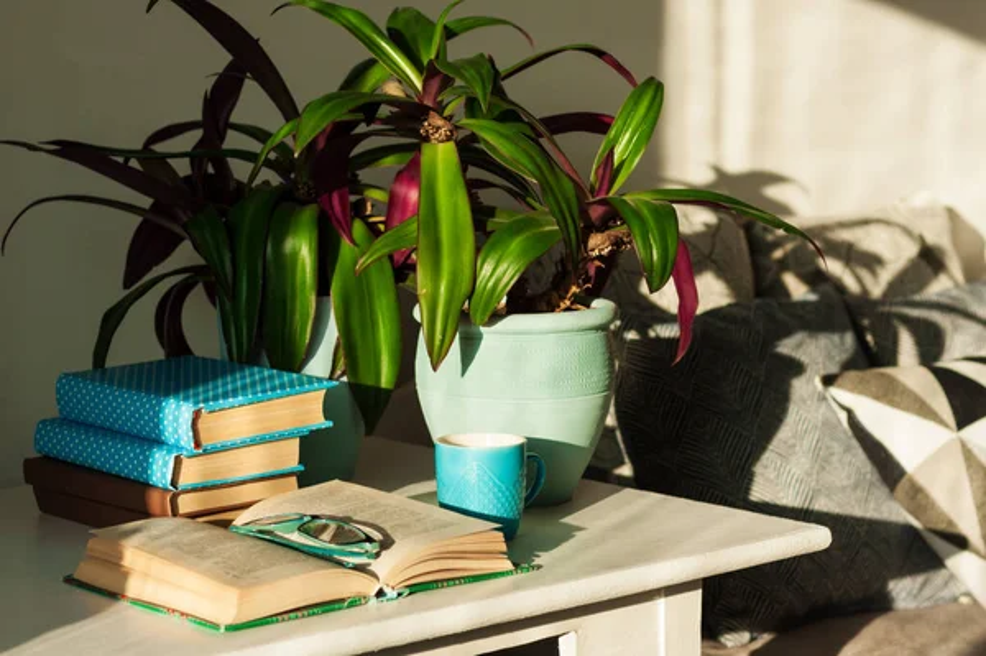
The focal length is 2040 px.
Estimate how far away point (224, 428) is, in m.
1.345
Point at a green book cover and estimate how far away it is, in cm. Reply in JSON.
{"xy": [299, 610], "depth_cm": 118.8}
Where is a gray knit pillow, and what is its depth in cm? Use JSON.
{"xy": [771, 459], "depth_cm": 177.6}
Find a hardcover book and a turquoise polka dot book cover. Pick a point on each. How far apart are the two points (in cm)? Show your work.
Hardcover book: pixel (286, 572), depth ~ 118.7 cm
Turquoise polka dot book cover: pixel (194, 401), depth ~ 133.5 cm
Difference across the image ~ 12.1 cm
Depth difference = 133.5 - 118.7 = 14.8 cm
Distance = sqrt(difference across the image**2 + depth difference**2) = sqrt(12.1**2 + 14.8**2) = 19.1 cm
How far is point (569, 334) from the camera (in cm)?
143.1
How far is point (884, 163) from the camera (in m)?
2.521
